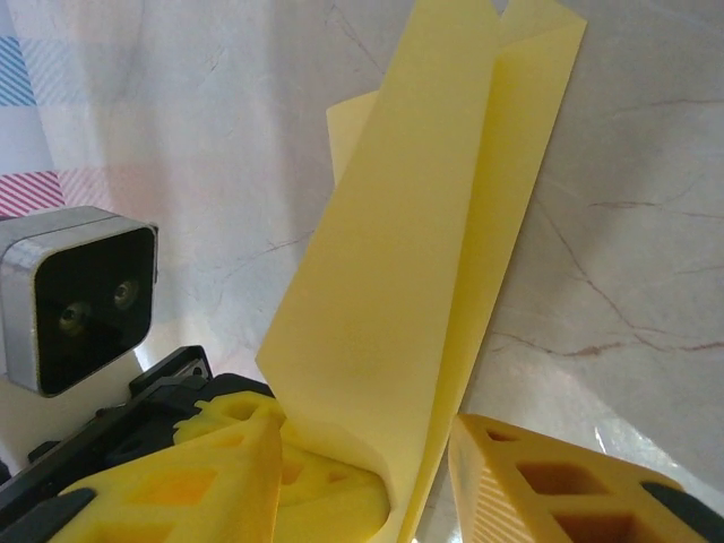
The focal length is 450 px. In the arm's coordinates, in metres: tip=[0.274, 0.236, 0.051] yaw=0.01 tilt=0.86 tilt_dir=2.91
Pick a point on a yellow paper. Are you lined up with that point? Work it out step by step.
Yellow paper: pixel (541, 33)
Going straight down, the gripper lands at: (468, 380)
Offset right in the picture: about 0.012 m
Offset up in the picture: about 0.080 m
Picture right, in the arm's axes = (cos(yaw), sin(yaw)) = (cos(0.01), sin(0.01)) = (1.000, 0.010)
Picture up, in the arm's axes = (-sin(yaw), cos(yaw)) = (-0.010, 1.000)
Move = offset right * picture right + offset up * picture up = 0.012 * (1.000, 0.010) + 0.080 * (-0.010, 1.000) = (0.011, 0.080) m
New position = tip + move = (0.274, 0.236) + (0.011, 0.080) = (0.285, 0.316) m
Length of the move = sqrt(0.011^2 + 0.080^2) = 0.081 m
Lined up (within 0.02 m)? 0.081 >= 0.02, so no
